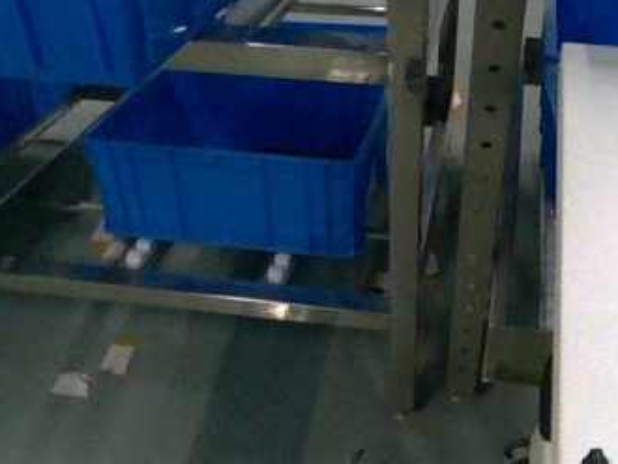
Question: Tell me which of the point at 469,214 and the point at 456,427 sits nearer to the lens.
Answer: the point at 469,214

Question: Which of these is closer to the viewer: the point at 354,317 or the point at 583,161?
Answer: the point at 583,161

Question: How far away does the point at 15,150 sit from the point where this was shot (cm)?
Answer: 160.3 centimeters

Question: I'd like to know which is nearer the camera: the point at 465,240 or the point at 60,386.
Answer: the point at 465,240

